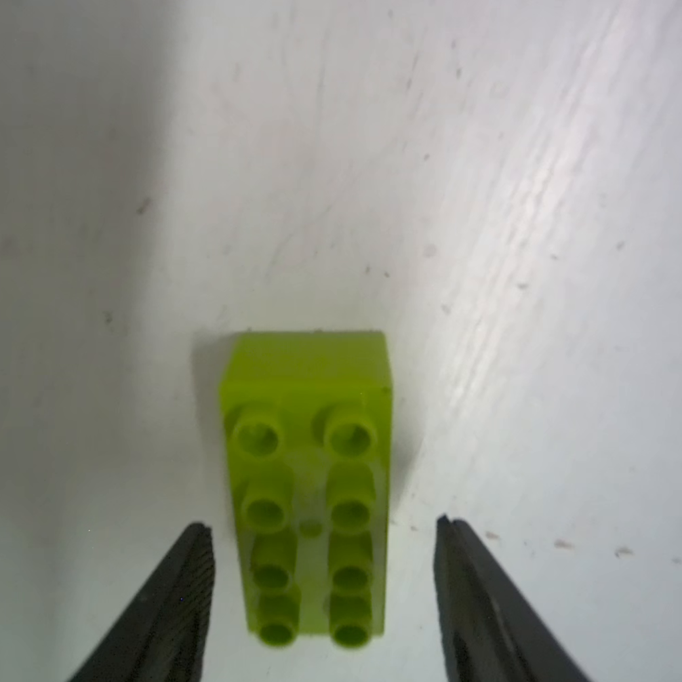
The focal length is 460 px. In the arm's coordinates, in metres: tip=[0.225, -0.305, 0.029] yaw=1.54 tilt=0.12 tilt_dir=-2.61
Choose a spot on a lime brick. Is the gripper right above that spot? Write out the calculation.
Lime brick: pixel (309, 492)
Where the gripper would land: (330, 545)
Error right in the picture ≈ -0.004 m
Error up in the picture ≈ 0.014 m
Picture right, in the arm's axes = (cos(yaw), sin(yaw)) = (cos(1.54), sin(1.54)) = (0.031, 1.000)
Picture up, in the arm's axes = (-sin(yaw), cos(yaw)) = (-1.000, 0.031)
Move = error right * picture right + error up * picture up = -0.004 * (0.031, 1.000) + 0.014 * (-1.000, 0.031) = (-0.014, -0.004) m
Target = tip + move = (0.225, -0.305) + (-0.014, -0.004) = (0.211, -0.309) m
Distance to move = sqrt((-0.014)^2 + (-0.004)^2) = 0.015 m
Lined up (within 0.02 m)? 0.015 < 0.02, so yes
